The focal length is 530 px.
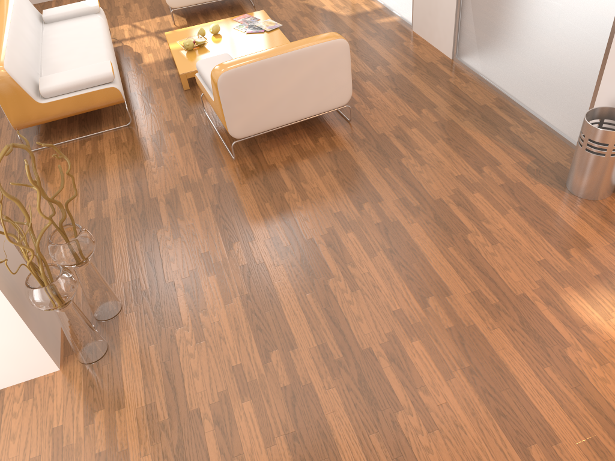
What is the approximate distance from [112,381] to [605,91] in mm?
2986

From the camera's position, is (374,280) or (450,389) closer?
(450,389)

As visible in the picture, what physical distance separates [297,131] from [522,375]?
90.7 inches

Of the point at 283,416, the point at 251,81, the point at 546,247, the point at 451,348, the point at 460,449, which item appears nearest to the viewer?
the point at 460,449

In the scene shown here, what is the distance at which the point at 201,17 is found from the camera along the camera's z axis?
577 centimetres

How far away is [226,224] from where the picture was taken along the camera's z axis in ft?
10.4

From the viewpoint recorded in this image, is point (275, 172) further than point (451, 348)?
Yes

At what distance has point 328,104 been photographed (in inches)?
144

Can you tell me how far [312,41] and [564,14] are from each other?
149 cm

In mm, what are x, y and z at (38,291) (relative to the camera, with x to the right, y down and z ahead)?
(-1089, 247, 2158)

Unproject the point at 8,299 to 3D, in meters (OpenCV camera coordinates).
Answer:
(-1.22, 0.28, 2.18)

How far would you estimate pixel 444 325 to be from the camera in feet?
8.11

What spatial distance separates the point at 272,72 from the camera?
10.9 ft

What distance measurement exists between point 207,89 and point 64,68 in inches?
53.5

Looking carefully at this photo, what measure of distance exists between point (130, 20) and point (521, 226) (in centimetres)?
495

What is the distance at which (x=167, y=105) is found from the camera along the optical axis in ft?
14.3

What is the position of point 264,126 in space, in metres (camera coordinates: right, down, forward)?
(-0.29, -0.69, 3.55)

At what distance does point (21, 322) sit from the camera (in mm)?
2268

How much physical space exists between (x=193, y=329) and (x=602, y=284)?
6.50ft

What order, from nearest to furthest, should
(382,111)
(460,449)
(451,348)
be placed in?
(460,449)
(451,348)
(382,111)

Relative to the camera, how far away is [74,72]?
3982 mm

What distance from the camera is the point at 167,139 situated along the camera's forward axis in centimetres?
396

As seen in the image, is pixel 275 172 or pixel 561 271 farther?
pixel 275 172
